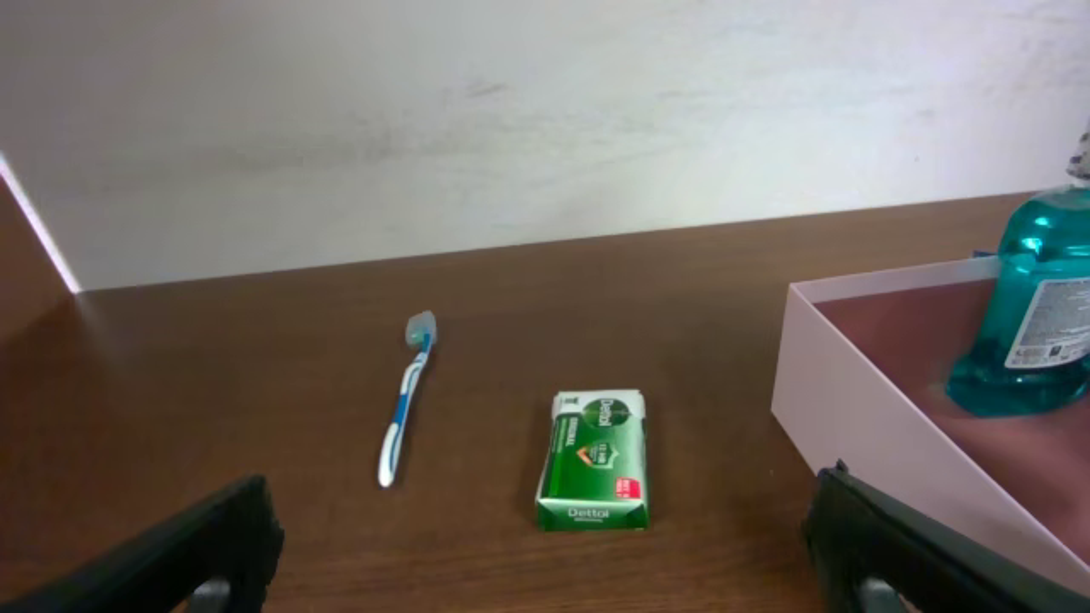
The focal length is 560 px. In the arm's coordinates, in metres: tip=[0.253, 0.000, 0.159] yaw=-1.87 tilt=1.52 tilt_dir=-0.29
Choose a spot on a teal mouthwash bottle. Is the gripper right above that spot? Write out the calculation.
Teal mouthwash bottle: pixel (1019, 375)
Where the gripper would land: below the image
Error right in the image ≈ 0.252 m
Error up in the image ≈ 0.181 m
Image right, in the arm's axes = (cos(yaw), sin(yaw)) = (cos(-1.87), sin(-1.87)) = (-0.295, -0.956)
Image up, in the arm's axes = (-sin(yaw), cos(yaw)) = (0.956, -0.295)
Move = error right × image right + error up × image up = 0.252 × (-0.295, -0.956) + 0.181 × (0.956, -0.295) = (0.099, -0.294) m
Target = tip + move = (0.253, 0.000) + (0.099, -0.294) = (0.352, -0.294) m
Length of the move = √(0.099² + (-0.294)²) = 0.310 m
Lined up (within 0.02 m)? 0.310 ≥ 0.02, so no
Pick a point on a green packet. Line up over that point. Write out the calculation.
Green packet: pixel (591, 487)
Where the gripper would land: below the image
Error right in the image ≈ 0.010 m
Error up in the image ≈ 0.134 m
Image right, in the arm's axes = (cos(yaw), sin(yaw)) = (cos(-1.87), sin(-1.87)) = (-0.295, -0.956)
Image up, in the arm's axes = (-sin(yaw), cos(yaw)) = (0.956, -0.295)
Move = error right × image right + error up × image up = 0.010 × (-0.295, -0.956) + 0.134 × (0.956, -0.295) = (0.125, -0.049) m
Target = tip + move = (0.253, 0.000) + (0.125, -0.049) = (0.378, -0.049) m
Length of the move = √(0.125² + (-0.049)²) = 0.134 m
Already lined up (within 0.02 m)? 0.134 ≥ 0.02, so no
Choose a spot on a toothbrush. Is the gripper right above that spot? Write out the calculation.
Toothbrush: pixel (421, 331)
Where the gripper would land: below the image
Error right in the image ≈ -0.120 m
Error up in the image ≈ 0.329 m
Image right, in the arm's axes = (cos(yaw), sin(yaw)) = (cos(-1.87), sin(-1.87)) = (-0.295, -0.956)
Image up, in the arm's axes = (-sin(yaw), cos(yaw)) = (0.956, -0.295)
Move = error right × image right + error up × image up = -0.120 × (-0.295, -0.956) + 0.329 × (0.956, -0.295) = (0.350, 0.018) m
Target = tip + move = (0.253, 0.000) + (0.350, 0.018) = (0.603, 0.018) m
Length of the move = √(0.350² + 0.018²) = 0.350 m
Lined up (within 0.02 m)? 0.350 ≥ 0.02, so no
